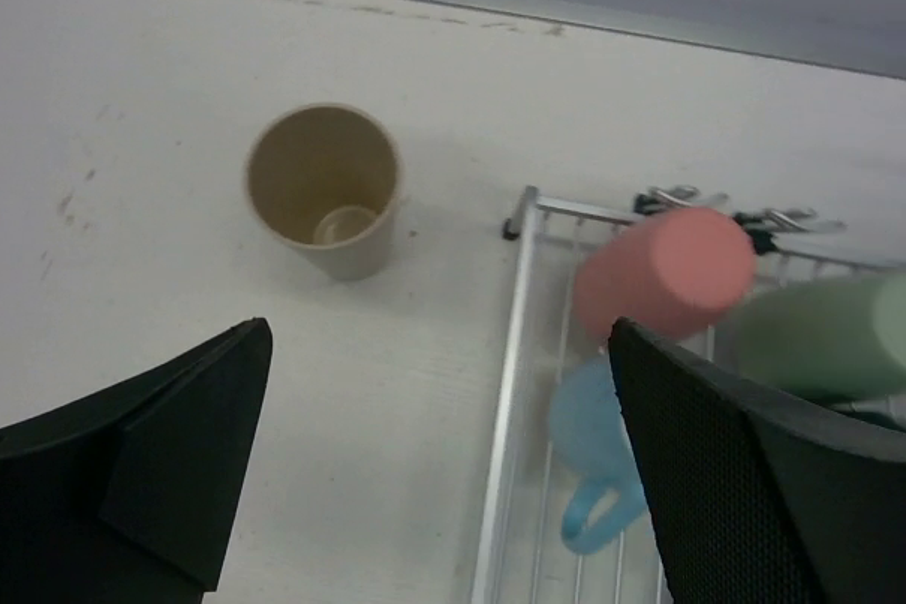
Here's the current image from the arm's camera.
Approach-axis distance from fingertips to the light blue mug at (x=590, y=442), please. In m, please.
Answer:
0.034 meters
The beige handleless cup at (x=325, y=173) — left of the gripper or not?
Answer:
yep
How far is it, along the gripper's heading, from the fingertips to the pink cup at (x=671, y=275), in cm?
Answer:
9.2 centimeters
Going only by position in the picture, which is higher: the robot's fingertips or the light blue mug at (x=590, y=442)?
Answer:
the robot's fingertips
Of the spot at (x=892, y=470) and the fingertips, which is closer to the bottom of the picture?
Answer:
the spot at (x=892, y=470)
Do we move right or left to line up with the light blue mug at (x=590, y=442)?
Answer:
right
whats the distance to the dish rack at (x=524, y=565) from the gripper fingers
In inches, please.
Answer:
12.0 inches
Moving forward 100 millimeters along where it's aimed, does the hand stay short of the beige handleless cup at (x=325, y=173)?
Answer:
yep
